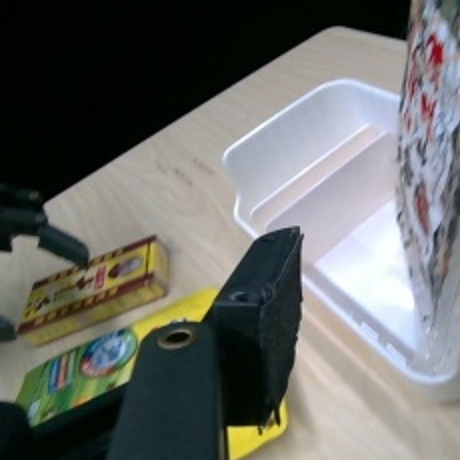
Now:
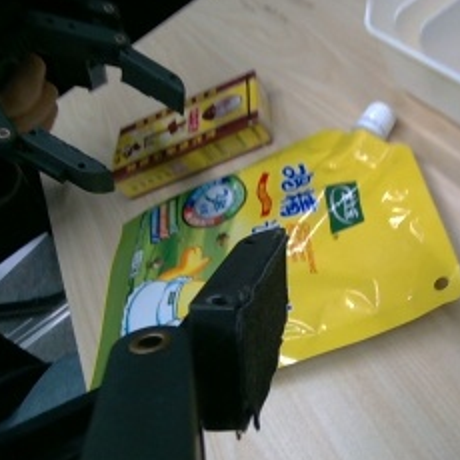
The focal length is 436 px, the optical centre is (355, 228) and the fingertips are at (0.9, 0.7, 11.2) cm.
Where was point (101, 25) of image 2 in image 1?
[25, 208]
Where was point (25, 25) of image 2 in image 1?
out of view
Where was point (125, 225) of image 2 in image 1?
[27, 373]
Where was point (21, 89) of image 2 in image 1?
out of view
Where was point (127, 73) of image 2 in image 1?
[43, 240]
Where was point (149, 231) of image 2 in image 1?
[48, 380]
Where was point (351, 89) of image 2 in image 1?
[233, 251]
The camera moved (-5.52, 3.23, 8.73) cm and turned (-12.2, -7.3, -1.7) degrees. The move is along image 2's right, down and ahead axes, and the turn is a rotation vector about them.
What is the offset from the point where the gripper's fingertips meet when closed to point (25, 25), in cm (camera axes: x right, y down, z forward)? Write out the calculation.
Match in image 1: out of view, so can't triangulate
Depth by eye ≈ 22.9 cm
Right of the camera ≈ -17.6 cm
Down from the camera ≈ -10.8 cm
From the fingertips = (right, down, depth) - fingertips = (-17.6, -10.8, 22.9) - (0.9, 0.7, 11.2) = (-18.5, -11.5, 11.7) cm
Between the fingers? no
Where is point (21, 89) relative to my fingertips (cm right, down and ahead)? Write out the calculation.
Match in image 1: out of view, so can't triangulate
Depth by eye ≈ 25.5 cm
Right of the camera ≈ -19.8 cm
Down from the camera ≈ -8.2 cm
From the fingertips = (right, down, depth) - fingertips = (-19.8, -8.2, 25.5) - (0.9, 0.7, 11.2) = (-20.7, -8.9, 14.3) cm
Between the fingers? no
